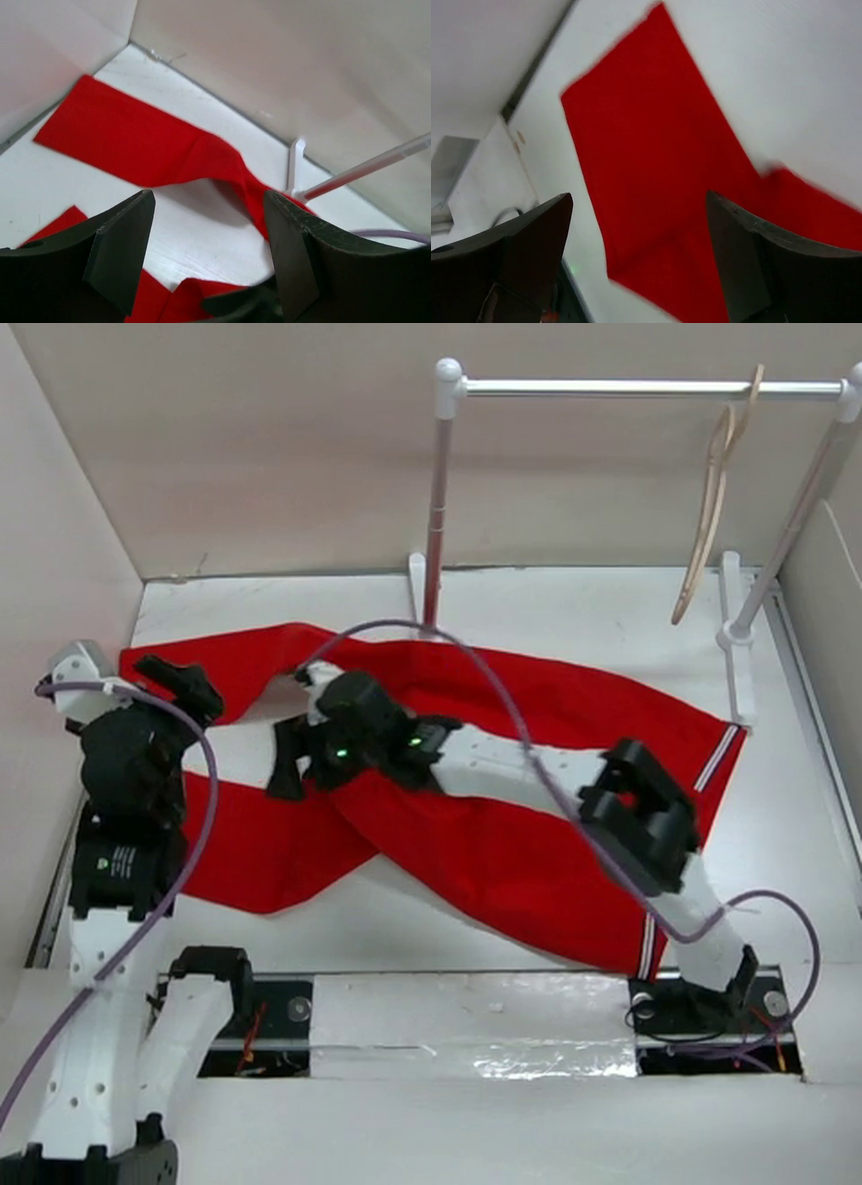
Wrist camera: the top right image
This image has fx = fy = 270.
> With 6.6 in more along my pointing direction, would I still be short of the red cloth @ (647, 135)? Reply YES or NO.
NO
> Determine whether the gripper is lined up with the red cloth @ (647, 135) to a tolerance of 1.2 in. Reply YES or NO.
NO
